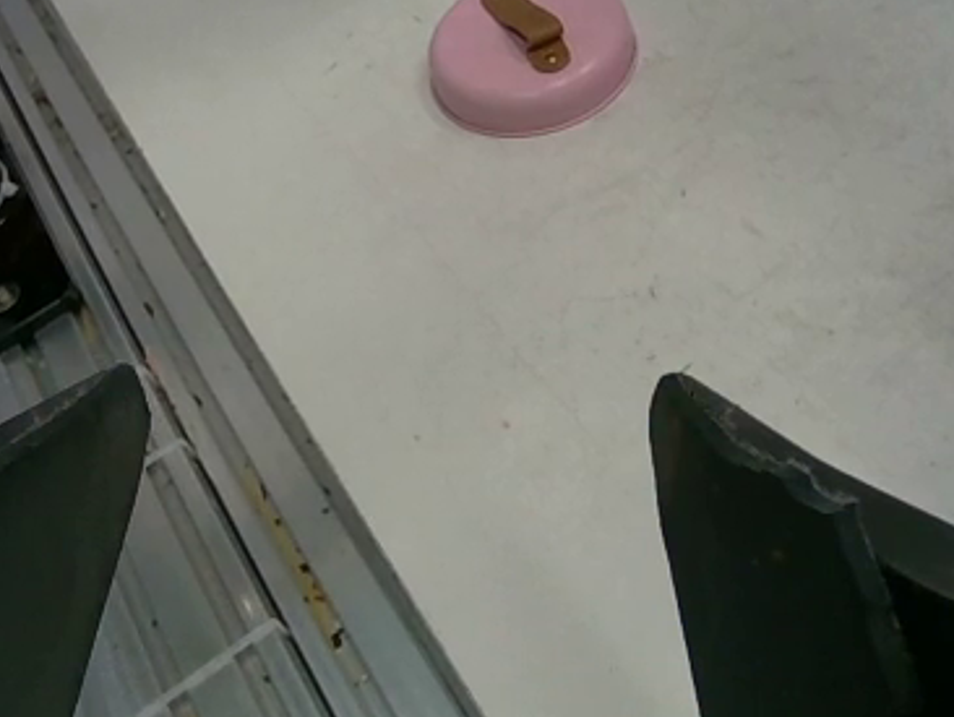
Query: how much distance between gripper fingers and the pink lid seen at (504, 82)
Options: 22.3 cm | 38.0 cm
Result: 38.0 cm
Query: What is the lateral distance, with direction, from the gripper tips to the brown strap?
Options: left 4.1 cm | right 4.1 cm
Result: right 4.1 cm
Query: Tell me whether the jaws would still fall short of the brown strap once pushed 20 cm along their axis.
Options: No | Yes
Result: Yes
